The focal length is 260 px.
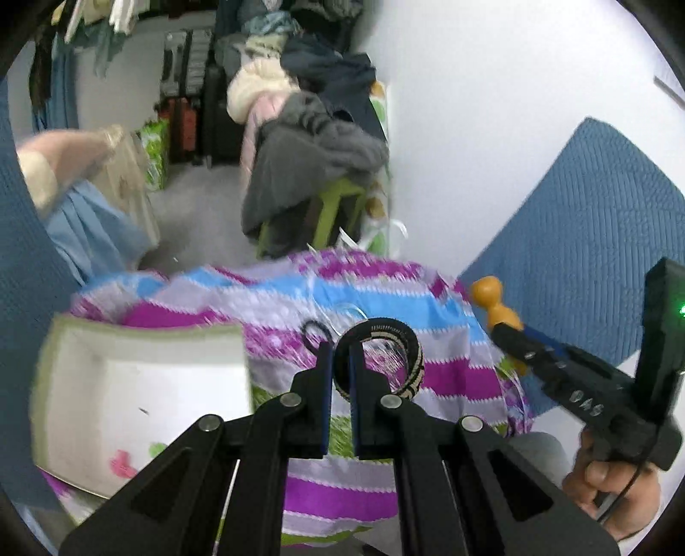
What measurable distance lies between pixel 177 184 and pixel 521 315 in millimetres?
1531

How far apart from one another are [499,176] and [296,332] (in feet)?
1.706

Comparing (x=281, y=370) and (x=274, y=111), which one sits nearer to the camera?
(x=281, y=370)

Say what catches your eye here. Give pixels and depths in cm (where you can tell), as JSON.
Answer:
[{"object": "black ring", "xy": [315, 332]}, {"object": "striped cloth", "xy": [450, 377], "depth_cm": 38.1}, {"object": "white box", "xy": [141, 385], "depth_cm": 24.6}, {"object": "patterned woven bangle", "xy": [411, 359]}]

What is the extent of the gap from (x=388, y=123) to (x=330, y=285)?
0.753 metres

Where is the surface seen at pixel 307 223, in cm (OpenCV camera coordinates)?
(-10.9, -20.1, 87.6)

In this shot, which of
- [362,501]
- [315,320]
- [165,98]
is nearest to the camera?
[362,501]

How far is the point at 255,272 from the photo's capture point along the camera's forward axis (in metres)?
0.509

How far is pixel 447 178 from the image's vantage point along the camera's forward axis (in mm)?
622

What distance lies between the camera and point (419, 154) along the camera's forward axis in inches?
28.11

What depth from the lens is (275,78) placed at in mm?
776

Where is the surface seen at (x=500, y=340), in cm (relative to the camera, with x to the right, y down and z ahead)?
(11.2, 4.0, 15.5)

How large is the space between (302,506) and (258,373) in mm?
175

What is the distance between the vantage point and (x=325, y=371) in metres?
0.096

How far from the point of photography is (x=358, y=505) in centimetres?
22.5

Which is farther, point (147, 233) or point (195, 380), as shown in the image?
point (147, 233)

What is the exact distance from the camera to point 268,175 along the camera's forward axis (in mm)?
705

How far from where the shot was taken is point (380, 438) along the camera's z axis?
6.9 cm
